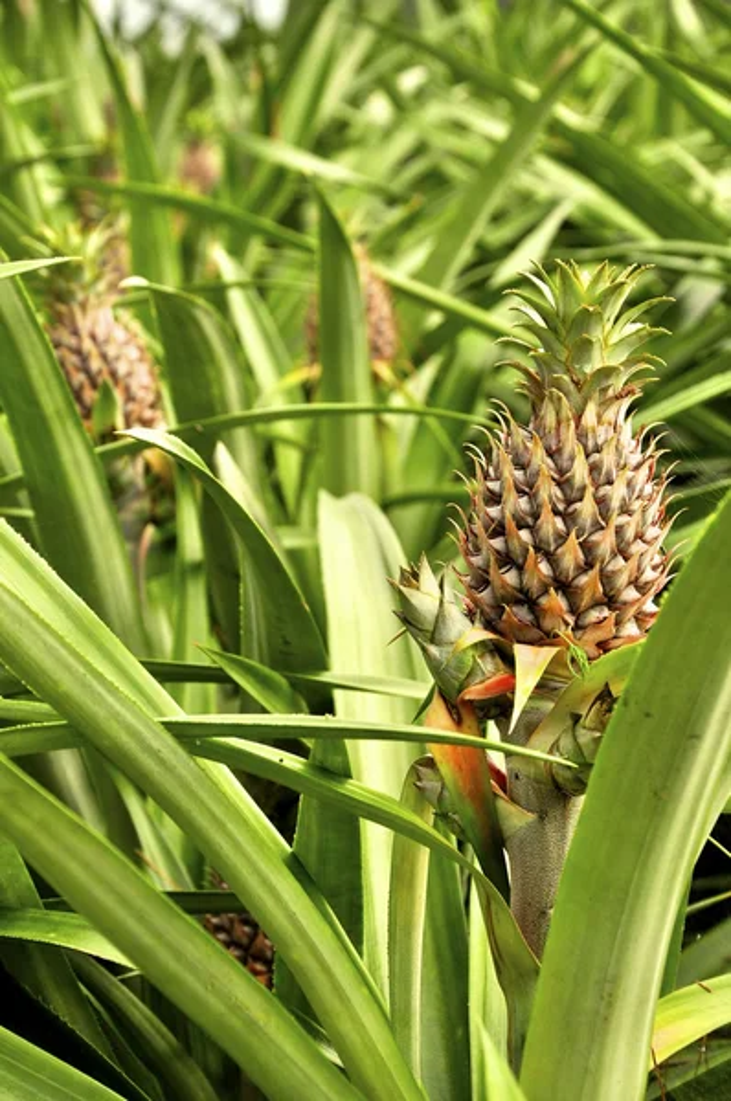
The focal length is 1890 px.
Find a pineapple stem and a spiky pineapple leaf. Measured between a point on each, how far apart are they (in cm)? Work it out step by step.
Pineapple stem: at (537, 841), depth ≈ 92.9 cm
Spiky pineapple leaf: at (263, 560), depth ≈ 113.8 cm
Difference across the image ≈ 20.0 cm
Depth difference = 113.8 - 92.9 = 20.9 cm
Distance = √(difference across the image² + depth difference²) = √(20.0² + 20.9²) = 28.9 cm
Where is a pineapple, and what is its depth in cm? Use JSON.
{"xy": [551, 566], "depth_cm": 91.5}
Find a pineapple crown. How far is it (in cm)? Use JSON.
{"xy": [583, 334], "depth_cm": 92.9}
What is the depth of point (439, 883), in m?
1.02
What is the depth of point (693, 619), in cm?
78.5
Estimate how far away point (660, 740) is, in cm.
80.1
